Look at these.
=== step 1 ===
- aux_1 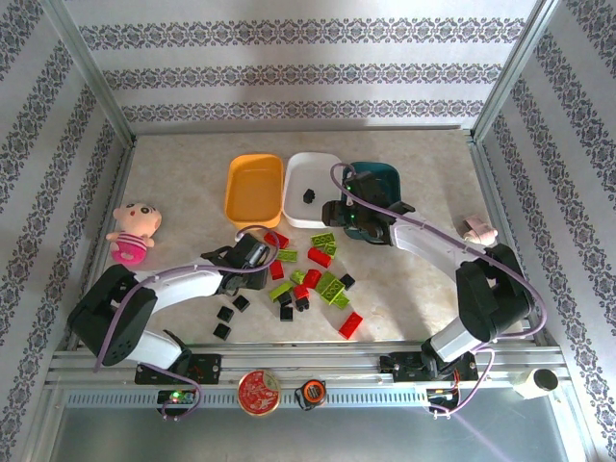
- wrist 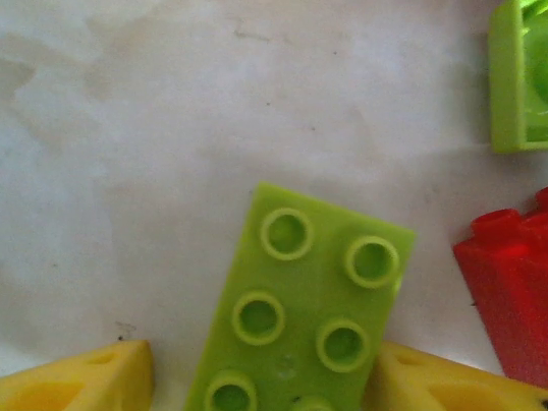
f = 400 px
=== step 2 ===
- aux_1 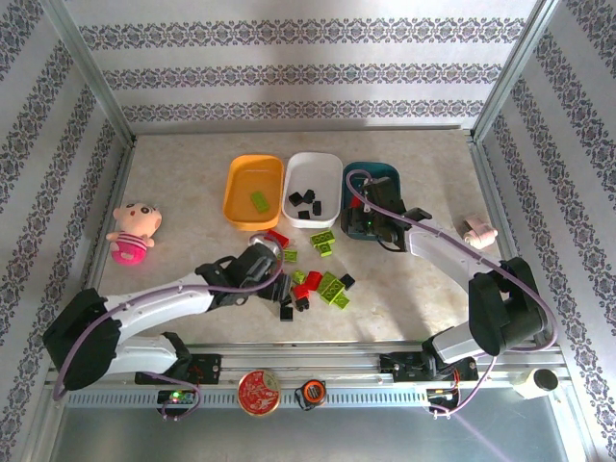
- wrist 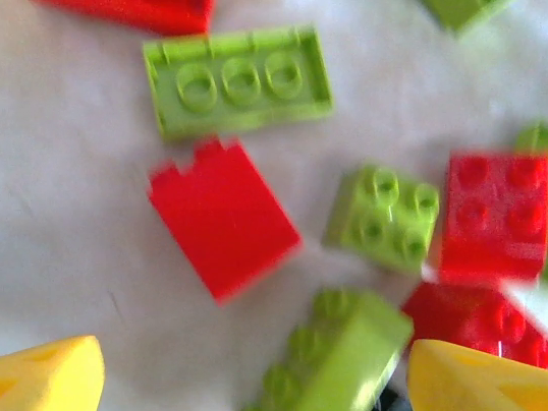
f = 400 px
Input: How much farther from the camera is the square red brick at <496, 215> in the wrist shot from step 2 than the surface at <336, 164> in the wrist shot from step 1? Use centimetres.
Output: 5.0
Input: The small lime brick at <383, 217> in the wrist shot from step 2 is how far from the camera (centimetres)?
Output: 14.0
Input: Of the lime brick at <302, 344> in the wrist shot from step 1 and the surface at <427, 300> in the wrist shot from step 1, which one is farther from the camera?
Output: surface at <427, 300> in the wrist shot from step 1
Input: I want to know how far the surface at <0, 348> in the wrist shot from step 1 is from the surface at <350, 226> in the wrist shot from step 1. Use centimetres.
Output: 8.5
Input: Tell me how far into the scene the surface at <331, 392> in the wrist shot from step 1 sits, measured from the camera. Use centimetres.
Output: 7.3
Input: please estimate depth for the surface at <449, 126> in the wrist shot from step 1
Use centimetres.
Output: 9.6
